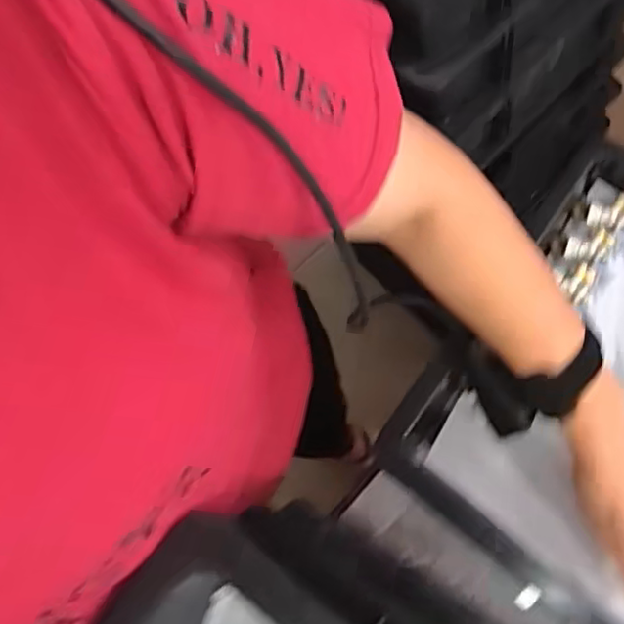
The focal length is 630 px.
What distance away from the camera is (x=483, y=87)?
40.4 cm

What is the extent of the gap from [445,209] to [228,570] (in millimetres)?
187

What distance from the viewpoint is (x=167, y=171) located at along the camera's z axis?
0.710ft

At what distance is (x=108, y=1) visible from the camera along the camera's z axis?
0.176 metres

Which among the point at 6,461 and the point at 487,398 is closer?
the point at 6,461

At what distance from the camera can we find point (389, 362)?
1.067 metres

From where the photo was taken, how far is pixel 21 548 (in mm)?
255

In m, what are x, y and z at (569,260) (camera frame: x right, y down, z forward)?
(0.213, -0.041, 0.494)

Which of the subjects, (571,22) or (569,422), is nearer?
(569,422)

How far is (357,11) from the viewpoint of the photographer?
27.0 cm

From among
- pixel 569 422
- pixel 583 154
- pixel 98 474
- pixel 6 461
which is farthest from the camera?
pixel 583 154

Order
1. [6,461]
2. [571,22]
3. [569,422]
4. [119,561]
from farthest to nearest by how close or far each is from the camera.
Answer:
[571,22], [569,422], [119,561], [6,461]

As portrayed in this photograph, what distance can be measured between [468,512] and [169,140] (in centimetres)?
34.6

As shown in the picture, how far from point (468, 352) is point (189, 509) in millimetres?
201

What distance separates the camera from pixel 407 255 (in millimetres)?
367

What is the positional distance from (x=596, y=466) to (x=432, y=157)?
0.683 ft

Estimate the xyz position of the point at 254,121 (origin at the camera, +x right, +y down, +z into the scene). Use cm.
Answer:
(-1.9, -6.6, 21.6)

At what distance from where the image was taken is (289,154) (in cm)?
22.8

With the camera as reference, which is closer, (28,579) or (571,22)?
(28,579)

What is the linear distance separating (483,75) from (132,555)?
0.320 metres

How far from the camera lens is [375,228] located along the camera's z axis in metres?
0.360

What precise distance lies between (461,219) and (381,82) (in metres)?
0.091

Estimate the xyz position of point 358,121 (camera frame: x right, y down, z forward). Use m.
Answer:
(0.020, -0.083, 0.266)
